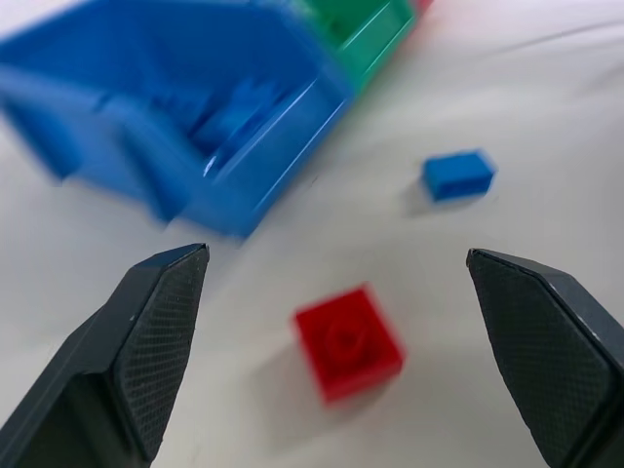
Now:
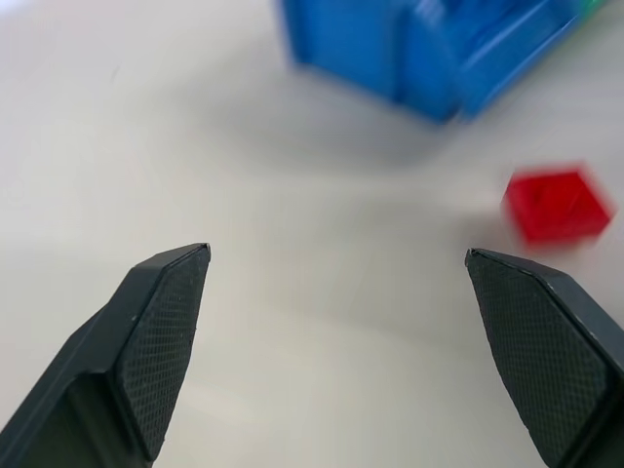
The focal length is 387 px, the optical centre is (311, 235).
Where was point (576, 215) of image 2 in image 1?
[345, 340]
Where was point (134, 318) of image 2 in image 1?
on the gripper
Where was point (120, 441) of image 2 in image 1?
on the gripper
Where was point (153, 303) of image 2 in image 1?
on the gripper
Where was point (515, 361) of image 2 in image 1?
on the gripper
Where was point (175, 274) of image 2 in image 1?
on the gripper
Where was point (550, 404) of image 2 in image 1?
on the gripper
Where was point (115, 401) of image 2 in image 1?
on the gripper
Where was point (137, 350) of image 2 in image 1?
on the gripper
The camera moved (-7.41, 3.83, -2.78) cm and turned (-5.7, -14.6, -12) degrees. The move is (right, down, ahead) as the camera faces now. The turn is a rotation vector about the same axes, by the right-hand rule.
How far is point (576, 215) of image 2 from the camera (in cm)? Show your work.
Same point in image 1: (345, 340)
Lens distortion: small
Without the rotation = (345, 340) rotated by (5.7, 14.6, 12) degrees = (426, 319)
Parallax in x = 426 - 576 = -150 px
Pixels from centre = 426 - 311 = 115 px
Depth = (focal length × move right - pixels from centre × move ahead) / parallax = (387 × (-7.41) - 115 × (-2.78)) / (-150) = (-2867.67 - (-319.7)) / (-150) = -2547.97 / (-150) = 17.0 cm
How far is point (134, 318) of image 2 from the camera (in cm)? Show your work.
Same point in image 1: it moves with the camera, so can't triangulate
Depth ≈ 6.4 cm
